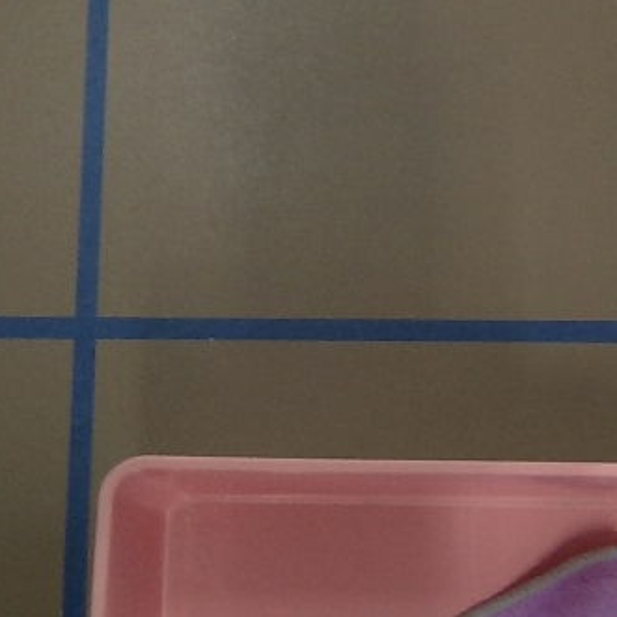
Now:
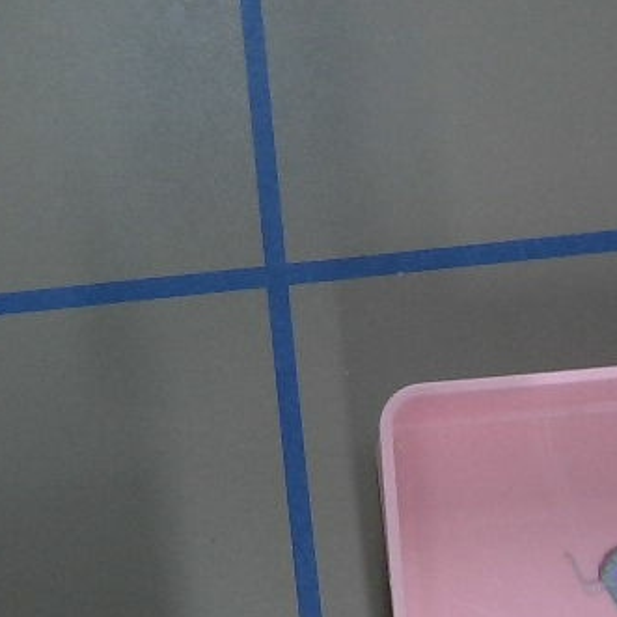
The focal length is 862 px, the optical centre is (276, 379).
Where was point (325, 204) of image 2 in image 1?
[145, 262]
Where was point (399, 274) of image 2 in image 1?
[211, 342]
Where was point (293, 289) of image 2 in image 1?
[101, 344]
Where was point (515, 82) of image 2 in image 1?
[354, 162]
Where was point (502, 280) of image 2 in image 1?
[314, 359]
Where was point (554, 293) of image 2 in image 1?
[366, 378]
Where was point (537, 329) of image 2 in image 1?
[344, 412]
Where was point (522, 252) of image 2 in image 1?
[339, 333]
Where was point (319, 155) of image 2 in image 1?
[146, 213]
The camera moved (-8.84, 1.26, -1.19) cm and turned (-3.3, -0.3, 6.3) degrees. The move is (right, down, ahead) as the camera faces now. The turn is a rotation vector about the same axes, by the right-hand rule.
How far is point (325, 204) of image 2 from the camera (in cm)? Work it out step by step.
Match in image 1: (145, 262)
Lens distortion: small
With the camera's turn undone = (145, 262) rotated by (3.3, 0.3, -6.3) degrees = (134, 226)
Parallax in x = 134 - 325 = -191 px
Pixels from centre = 134 - 276 = -142 px
Depth = (focal length * move right - pixels from centre * move ahead) / parallax = (862 * (-8.84) - (-142) * (-1.19)) / (-191) = (-7620.08 - 168.98) / (-191) = -7789.06 / (-191) = 40.8 cm
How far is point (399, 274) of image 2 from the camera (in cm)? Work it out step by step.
Match in image 1: (211, 342)
Lens distortion: small
With the camera's turn undone = (211, 342) rotated by (3.3, 0.3, -6.3) degrees = (209, 299)
Parallax in x = 209 - 399 = -190 px
Pixels from centre = 209 - 276 = -67 px
Depth = (focal length * move right - pixels from centre * move ahead) / parallax = (862 * (-8.84) - (-67) * (-1.19)) / (-190) = (-7620.08 - 79.73) / (-190) = -7699.81 / (-190) = 40.5 cm
